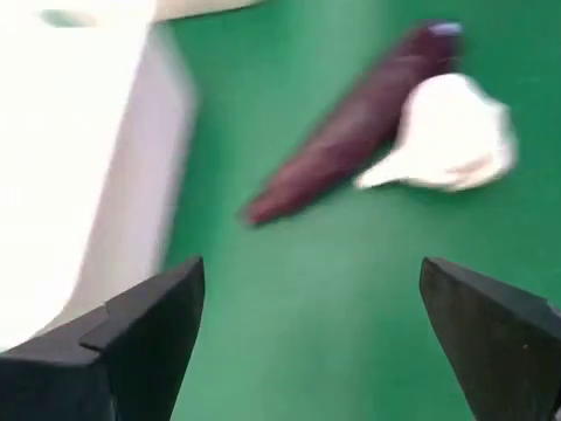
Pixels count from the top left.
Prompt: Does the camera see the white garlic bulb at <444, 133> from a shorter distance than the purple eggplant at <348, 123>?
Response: yes

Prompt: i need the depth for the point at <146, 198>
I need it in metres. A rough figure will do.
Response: 0.21 m

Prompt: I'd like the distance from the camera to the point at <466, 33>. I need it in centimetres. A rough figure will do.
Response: 25 cm

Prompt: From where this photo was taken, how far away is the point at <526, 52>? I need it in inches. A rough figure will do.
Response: 9 in

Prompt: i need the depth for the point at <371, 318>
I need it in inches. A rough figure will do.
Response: 8 in

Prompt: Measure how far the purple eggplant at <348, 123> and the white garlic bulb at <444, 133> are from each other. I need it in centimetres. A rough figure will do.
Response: 5 cm

